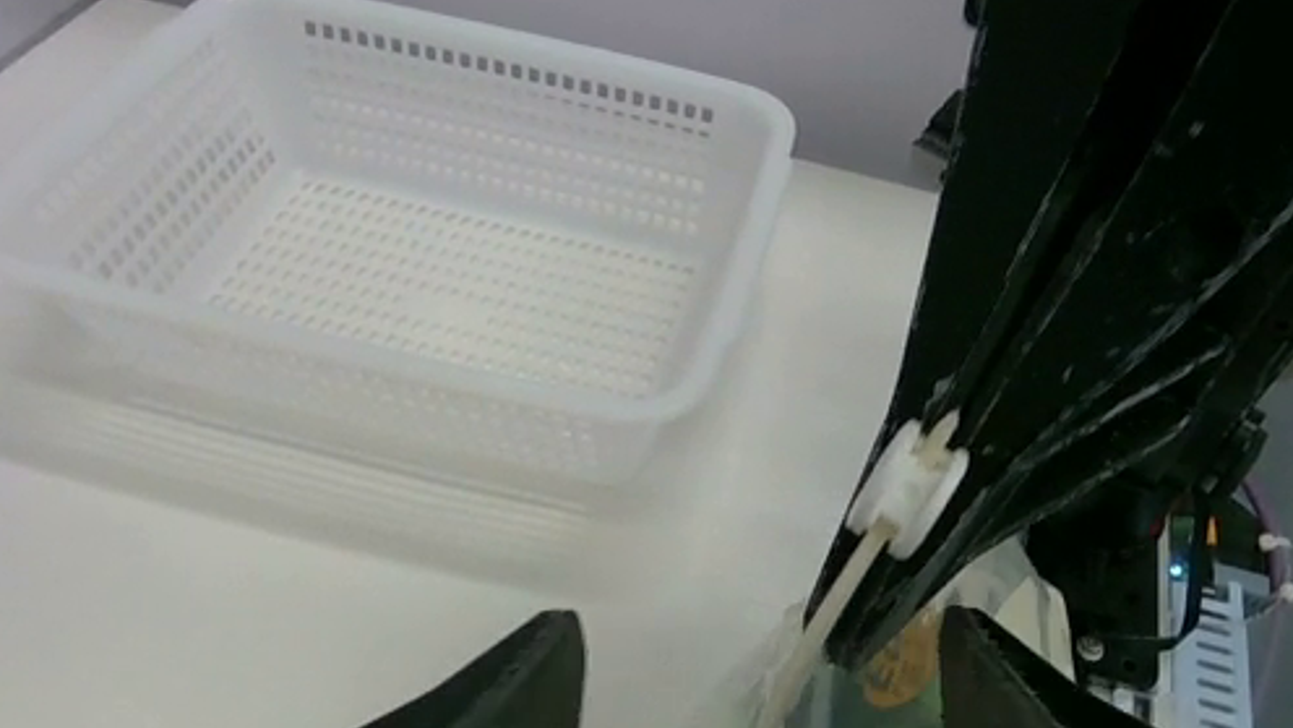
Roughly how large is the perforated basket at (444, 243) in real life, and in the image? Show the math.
Physical span ≈ 35.2 cm
Edges: (29, 153), (744, 312)
Span in pixels = √((744 - 29)² + (312 - 153)²) = 732 px
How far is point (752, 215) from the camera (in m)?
0.514
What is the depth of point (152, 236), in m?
0.546
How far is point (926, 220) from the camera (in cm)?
69.7
